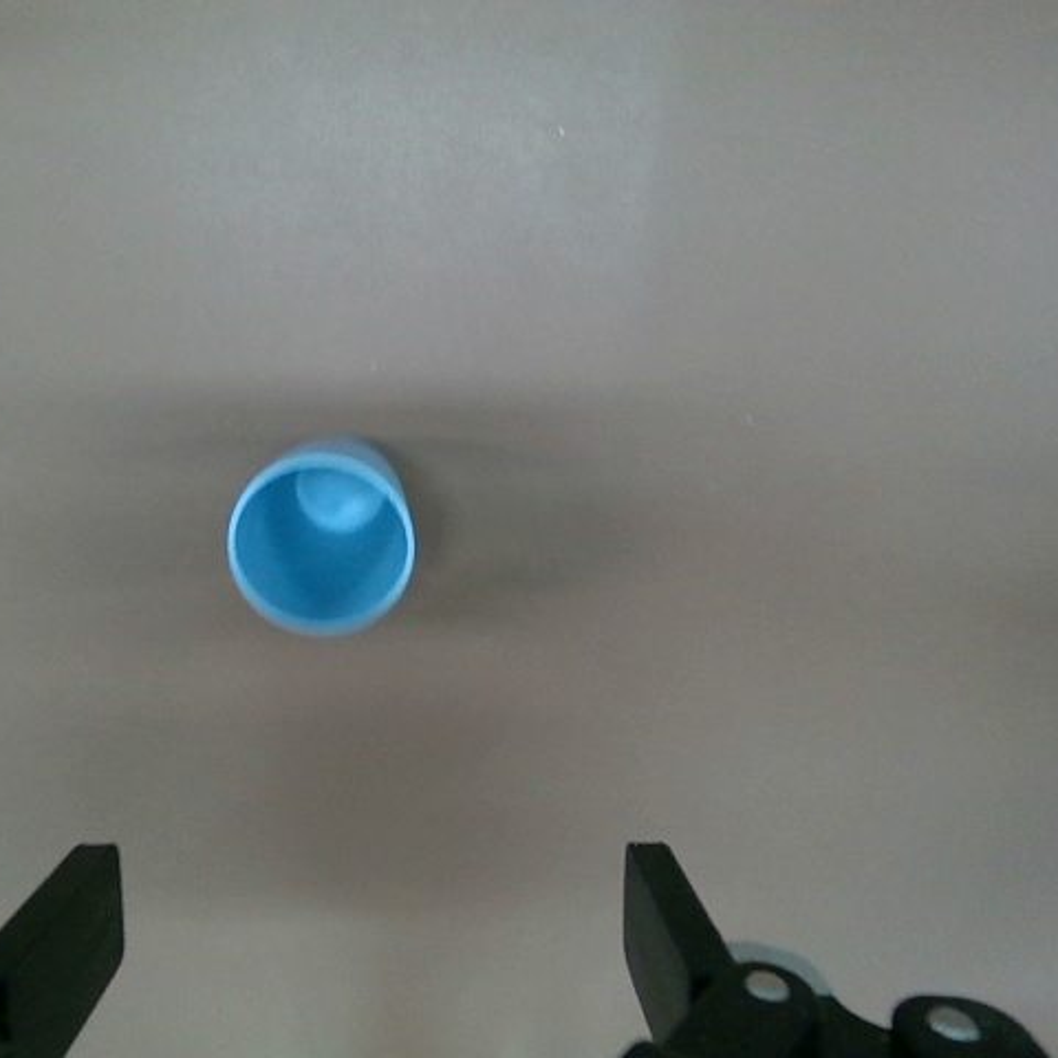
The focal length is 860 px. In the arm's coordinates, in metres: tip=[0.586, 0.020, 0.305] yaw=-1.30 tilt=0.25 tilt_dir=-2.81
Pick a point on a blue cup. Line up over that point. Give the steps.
Blue cup: pixel (322, 523)
Going straight down, the gripper lands at: (396, 514)
Error right in the picture ≈ -0.043 m
Error up in the picture ≈ -0.032 m
Picture right, in the arm's axes = (cos(yaw), sin(yaw)) = (cos(-1.30), sin(-1.30)) = (0.267, -0.964)
Picture up, in the arm's axes = (-sin(yaw), cos(yaw)) = (0.964, 0.267)
Move = error right × picture right + error up × picture up = -0.043 × (0.267, -0.964) + (-0.032) × (0.964, 0.267) = (-0.042, 0.033) m
New position = tip + move = (0.586, 0.020) + (-0.042, 0.033) = (0.544, 0.053) m
Length of the move = √((-0.042)² + 0.033²) = 0.053 m
Lined up before the move (within 0.02 m)? 0.053 ≥ 0.02, so no
